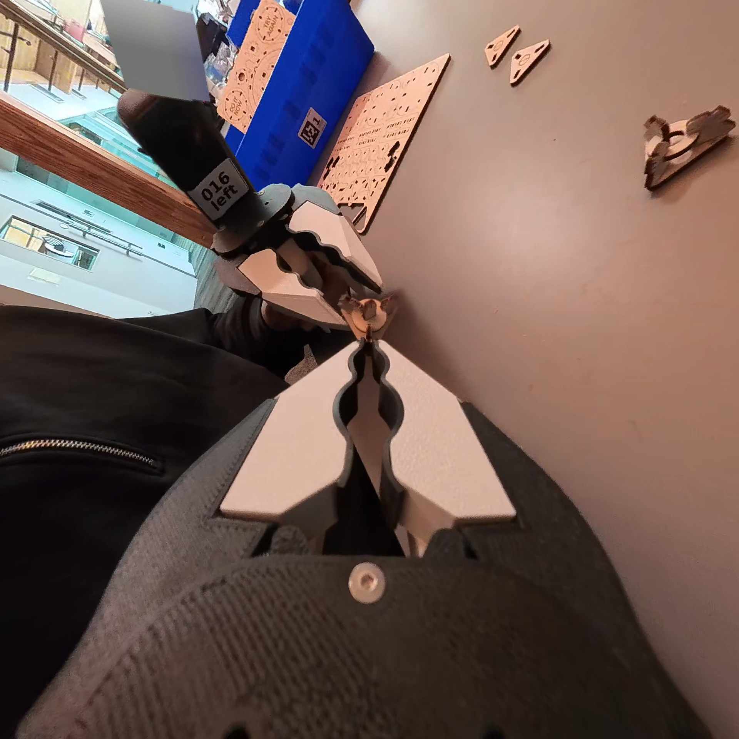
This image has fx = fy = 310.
**If I'm looking through this camera, how far away is the spot at (92, 130)?
A: 450.8 centimeters
B: 1277.5 centimeters
C: 758.9 centimeters**
A

**What is the direct line distance between the spot at (374, 475) and the punched wooden sheet at (388, 136)?
A: 35.3 centimeters
B: 24.5 centimeters**
A

**In terms of depth, which comes first from the camera: the assembly at (366, 311) or the punched wooden sheet at (388, 136)?
A: the assembly
B: the punched wooden sheet**
A

**Distance from camera: which is greater, the spot at (555, 71) or the spot at (15, 638)?
A: the spot at (555, 71)
B: the spot at (15, 638)**
A

**How far away does the spot at (374, 475) sit from the point where this was shot?
A: 41.8 centimeters
B: 23.1 centimeters**
B

